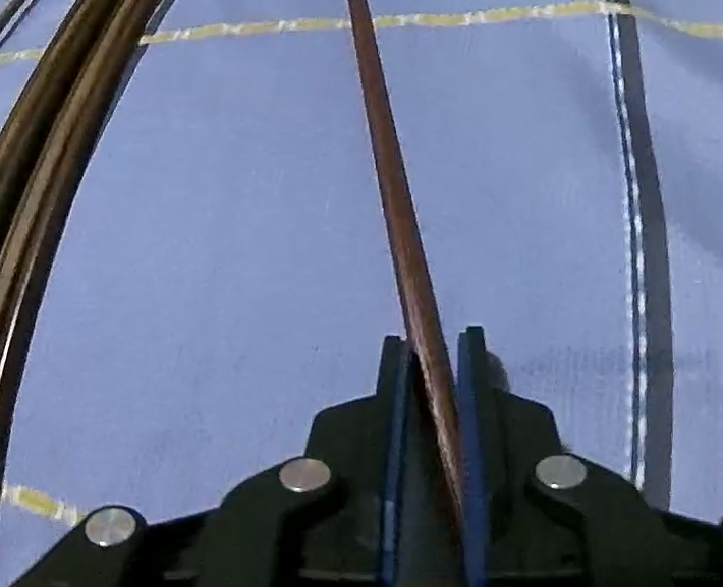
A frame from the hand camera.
Question: Tell me the distance from the camera to the reddish chopstick located at (379, 119). Answer in a sentence.
Answer: I'd estimate 0.159m.

Question: What's the camera's distance to the point at (9, 279)? Tell me briefly.
Answer: About 0.160m.

Question: depth from camera for the point at (389, 190)
Answer in a sentence.
Answer: That's 0.147m.

